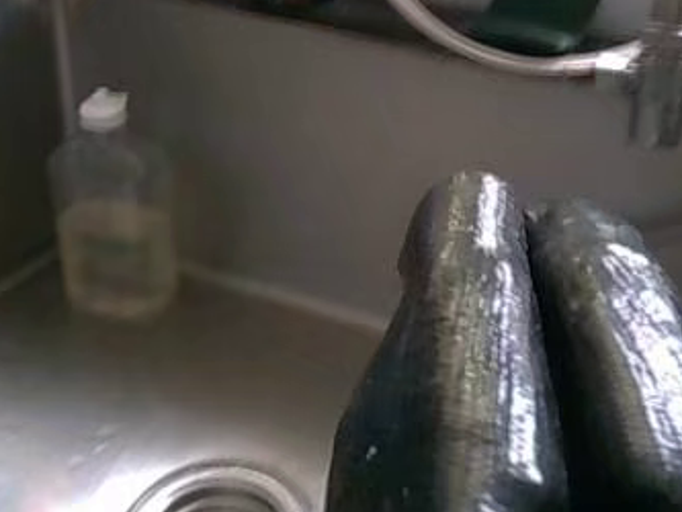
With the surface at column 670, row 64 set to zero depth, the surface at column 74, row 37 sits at 0.280 m.
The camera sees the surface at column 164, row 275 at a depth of 0.620 m.
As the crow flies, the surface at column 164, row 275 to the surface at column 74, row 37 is 0.190 m.
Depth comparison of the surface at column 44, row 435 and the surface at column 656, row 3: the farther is the surface at column 44, row 435.
